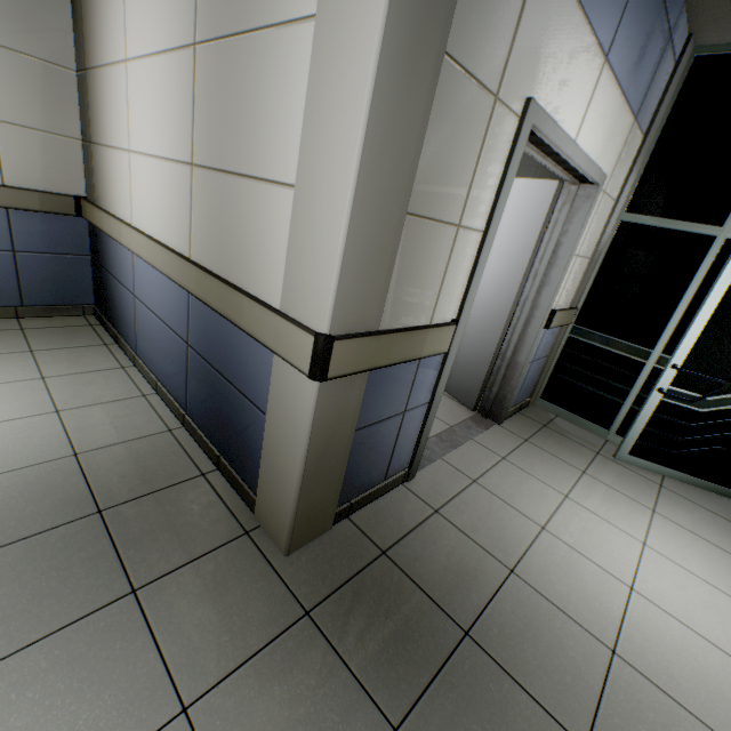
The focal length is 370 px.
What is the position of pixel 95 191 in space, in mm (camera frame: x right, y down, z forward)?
(-2344, -1512, 3172)

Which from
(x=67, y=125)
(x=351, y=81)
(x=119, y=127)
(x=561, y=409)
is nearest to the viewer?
(x=351, y=81)

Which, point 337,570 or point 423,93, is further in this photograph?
point 337,570

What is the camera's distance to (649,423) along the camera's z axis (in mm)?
3166

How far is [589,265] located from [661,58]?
1492 millimetres

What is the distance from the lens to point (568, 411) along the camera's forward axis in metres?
3.94

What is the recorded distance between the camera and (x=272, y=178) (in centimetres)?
144

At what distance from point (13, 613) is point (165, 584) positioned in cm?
49

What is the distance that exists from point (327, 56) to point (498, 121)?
2.69ft

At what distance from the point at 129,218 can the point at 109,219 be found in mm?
331

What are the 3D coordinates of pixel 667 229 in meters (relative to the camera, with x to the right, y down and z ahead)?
(2.63, -1.19, 3.18)

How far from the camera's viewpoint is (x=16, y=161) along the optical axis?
9.86 feet

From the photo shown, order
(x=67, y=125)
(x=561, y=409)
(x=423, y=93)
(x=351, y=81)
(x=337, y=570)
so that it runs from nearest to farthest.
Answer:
(x=351, y=81), (x=423, y=93), (x=337, y=570), (x=67, y=125), (x=561, y=409)

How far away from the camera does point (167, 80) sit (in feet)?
6.34

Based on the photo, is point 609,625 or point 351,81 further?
point 609,625

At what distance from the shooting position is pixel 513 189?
312cm

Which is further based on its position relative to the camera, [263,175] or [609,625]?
[609,625]

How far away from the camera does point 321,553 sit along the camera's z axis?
182 centimetres

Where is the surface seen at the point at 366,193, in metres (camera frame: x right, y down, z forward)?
(0.00, -0.56, 1.18)

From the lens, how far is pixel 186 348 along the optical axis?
229cm

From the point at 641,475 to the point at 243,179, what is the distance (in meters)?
3.78

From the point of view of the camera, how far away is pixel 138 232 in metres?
2.42

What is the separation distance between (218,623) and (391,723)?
0.73m
